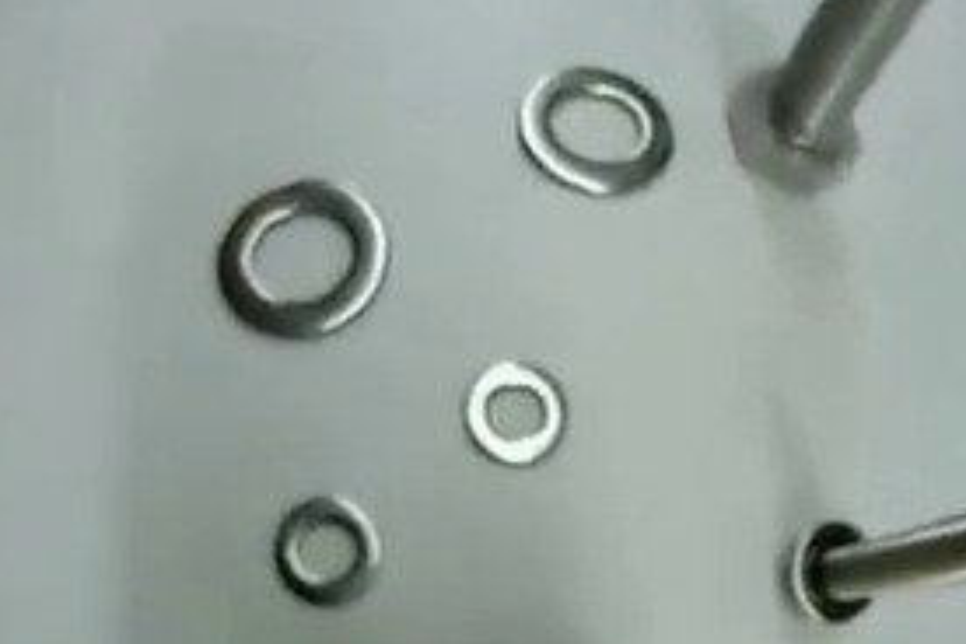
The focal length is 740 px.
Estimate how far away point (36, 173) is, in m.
0.158
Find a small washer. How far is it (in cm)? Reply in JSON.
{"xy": [512, 376], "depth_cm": 14.0}
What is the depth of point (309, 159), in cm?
15.5
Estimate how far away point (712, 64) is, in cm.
16.1
